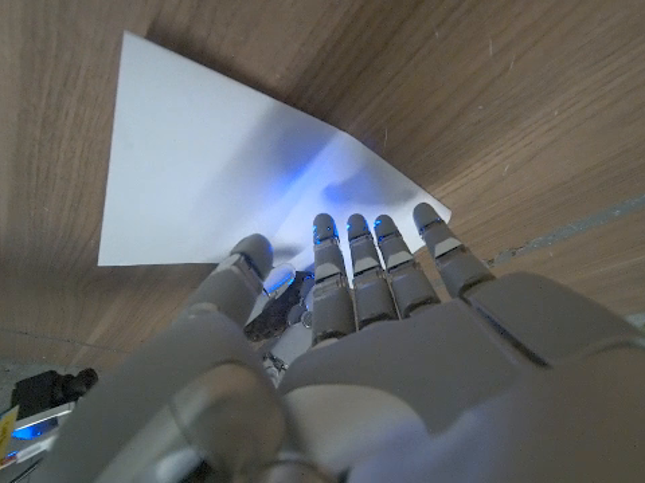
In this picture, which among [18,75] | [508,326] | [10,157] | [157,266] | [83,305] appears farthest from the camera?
[83,305]

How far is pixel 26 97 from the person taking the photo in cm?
18.6

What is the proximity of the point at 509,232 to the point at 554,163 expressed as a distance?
0.07 meters

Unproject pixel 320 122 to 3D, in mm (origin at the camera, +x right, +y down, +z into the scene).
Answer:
(0, -63, 177)

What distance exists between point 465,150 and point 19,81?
251mm

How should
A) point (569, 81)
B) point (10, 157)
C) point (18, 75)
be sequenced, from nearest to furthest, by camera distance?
point (569, 81), point (18, 75), point (10, 157)

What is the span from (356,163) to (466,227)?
0.378 ft

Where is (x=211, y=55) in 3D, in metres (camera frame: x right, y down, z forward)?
(-0.053, -0.084, 0.156)

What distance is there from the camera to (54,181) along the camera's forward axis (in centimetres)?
24.0

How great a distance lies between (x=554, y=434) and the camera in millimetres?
42

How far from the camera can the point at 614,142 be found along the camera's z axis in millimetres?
167

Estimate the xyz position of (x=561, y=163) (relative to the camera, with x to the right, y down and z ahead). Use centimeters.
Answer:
(15.7, -4.8, 18.2)

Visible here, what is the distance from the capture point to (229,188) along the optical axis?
211 millimetres

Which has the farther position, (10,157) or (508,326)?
(10,157)

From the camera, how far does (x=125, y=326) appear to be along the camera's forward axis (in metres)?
0.49

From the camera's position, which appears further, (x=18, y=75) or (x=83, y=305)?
(x=83, y=305)

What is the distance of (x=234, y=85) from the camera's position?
0.16 m

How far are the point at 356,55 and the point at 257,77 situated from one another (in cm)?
5.2

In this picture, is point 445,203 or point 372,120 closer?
point 372,120

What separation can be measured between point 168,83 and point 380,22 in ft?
0.35

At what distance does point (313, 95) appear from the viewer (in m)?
0.17

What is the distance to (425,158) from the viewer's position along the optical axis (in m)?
0.19

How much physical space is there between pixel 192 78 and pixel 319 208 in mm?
106
